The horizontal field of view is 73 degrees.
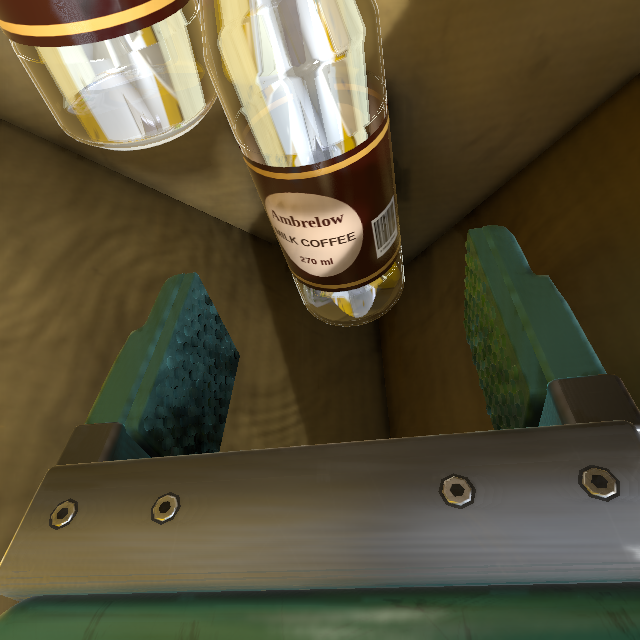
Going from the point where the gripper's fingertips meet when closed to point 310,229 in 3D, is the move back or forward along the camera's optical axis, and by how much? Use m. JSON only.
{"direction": "forward", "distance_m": 0.025}

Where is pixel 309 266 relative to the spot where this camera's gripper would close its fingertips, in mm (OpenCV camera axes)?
(-9, -16, 43)

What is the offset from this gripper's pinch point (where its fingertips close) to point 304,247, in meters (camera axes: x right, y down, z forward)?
(-0.011, -0.022, 0.034)

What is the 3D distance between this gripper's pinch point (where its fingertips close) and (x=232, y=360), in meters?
0.040

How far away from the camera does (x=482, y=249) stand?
0.343 ft

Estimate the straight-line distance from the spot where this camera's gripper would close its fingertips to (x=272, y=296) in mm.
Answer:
85

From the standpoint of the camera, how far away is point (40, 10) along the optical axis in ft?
0.328

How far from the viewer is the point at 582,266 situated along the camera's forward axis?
0.506 ft

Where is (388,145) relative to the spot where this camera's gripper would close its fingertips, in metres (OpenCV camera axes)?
(0.018, -0.054, 0.016)

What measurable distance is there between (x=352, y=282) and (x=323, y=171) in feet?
0.180

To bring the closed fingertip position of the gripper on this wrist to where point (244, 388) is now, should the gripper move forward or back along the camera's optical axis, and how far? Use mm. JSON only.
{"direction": "forward", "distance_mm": 45}

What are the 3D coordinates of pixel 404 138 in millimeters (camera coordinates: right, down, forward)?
(36, -77, 182)

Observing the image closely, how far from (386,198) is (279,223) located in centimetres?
4.1

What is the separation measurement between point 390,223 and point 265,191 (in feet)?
0.166

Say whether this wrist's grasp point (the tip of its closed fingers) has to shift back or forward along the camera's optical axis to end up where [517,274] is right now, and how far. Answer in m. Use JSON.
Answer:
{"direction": "back", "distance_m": 0.036}

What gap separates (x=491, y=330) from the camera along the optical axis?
0.097 meters

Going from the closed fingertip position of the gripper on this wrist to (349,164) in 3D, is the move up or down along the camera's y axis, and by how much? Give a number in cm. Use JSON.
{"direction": "up", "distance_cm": 4.3}

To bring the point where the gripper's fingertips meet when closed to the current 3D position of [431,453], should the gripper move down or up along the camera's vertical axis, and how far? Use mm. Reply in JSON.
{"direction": "down", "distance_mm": 25}

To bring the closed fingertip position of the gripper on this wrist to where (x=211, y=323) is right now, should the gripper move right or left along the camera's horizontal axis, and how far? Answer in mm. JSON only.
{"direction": "left", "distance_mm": 38}

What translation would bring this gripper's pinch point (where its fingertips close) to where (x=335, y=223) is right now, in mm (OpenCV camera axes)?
(0, -28, 22)
